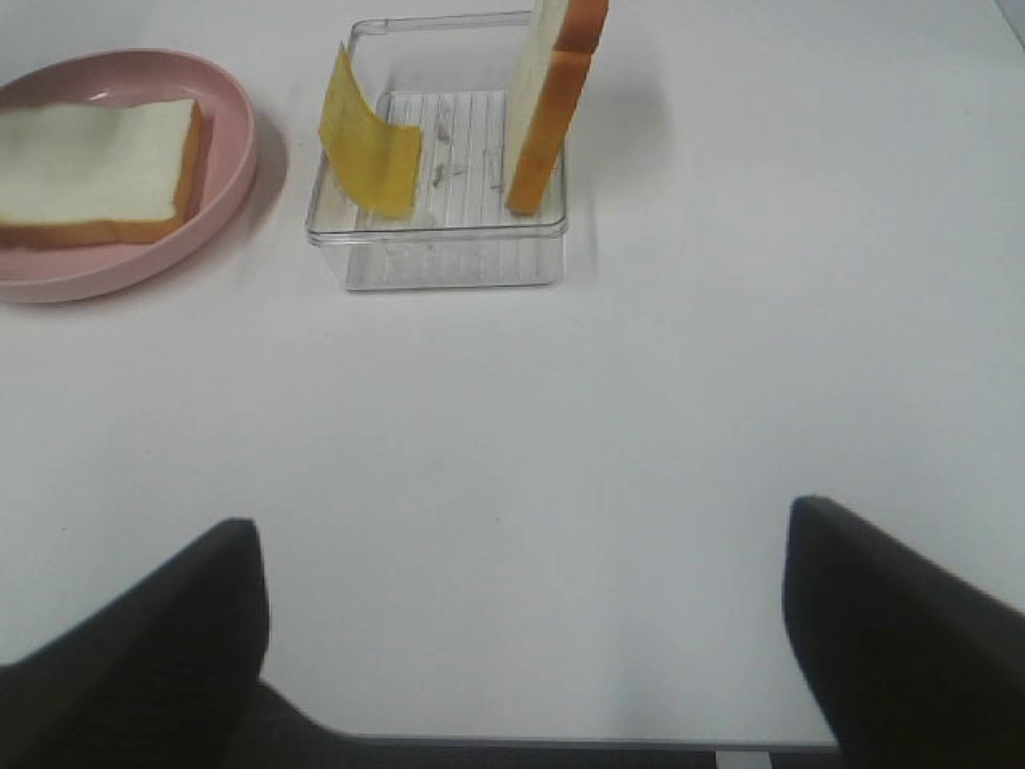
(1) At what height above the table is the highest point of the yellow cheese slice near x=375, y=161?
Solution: 6.4 cm.
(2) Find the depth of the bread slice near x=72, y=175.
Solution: 47.4 cm.
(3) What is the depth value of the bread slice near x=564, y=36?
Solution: 38.1 cm.
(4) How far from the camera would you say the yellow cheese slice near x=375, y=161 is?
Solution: 48.7 cm.
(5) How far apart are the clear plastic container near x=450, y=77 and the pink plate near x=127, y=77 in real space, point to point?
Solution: 22.1 cm.
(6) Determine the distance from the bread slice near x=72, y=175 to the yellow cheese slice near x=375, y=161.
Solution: 17.6 cm.
